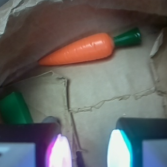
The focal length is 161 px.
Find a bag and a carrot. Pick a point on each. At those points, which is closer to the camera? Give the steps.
Bag: at (22, 6), depth ≈ 14.0 cm
Carrot: at (90, 48), depth ≈ 19.1 cm
Compare the depths: 14.0 < 19.1
Closer to the camera: bag
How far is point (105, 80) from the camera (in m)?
0.196
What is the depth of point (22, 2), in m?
0.142
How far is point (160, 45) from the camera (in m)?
0.184
